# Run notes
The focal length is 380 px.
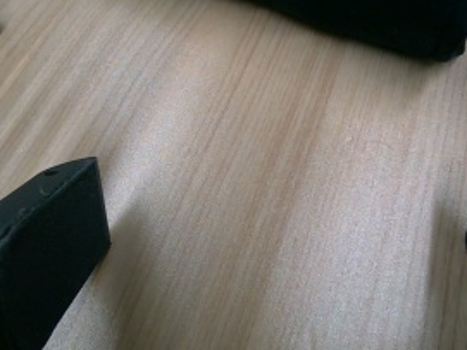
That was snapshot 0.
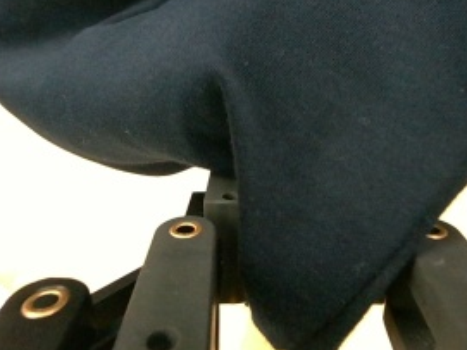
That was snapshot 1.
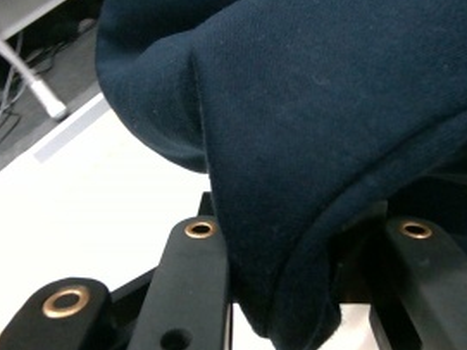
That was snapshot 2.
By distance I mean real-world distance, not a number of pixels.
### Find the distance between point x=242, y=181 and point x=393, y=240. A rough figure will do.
3 cm

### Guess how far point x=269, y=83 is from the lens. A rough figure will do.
7 cm

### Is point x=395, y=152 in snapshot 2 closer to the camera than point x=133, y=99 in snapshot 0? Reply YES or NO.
YES

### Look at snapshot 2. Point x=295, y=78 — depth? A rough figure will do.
7 cm

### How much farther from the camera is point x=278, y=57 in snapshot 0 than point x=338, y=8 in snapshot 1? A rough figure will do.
5 cm

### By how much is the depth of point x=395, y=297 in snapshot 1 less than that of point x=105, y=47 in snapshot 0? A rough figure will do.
5 cm

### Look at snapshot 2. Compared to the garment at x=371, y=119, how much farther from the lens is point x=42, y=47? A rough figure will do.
200 cm

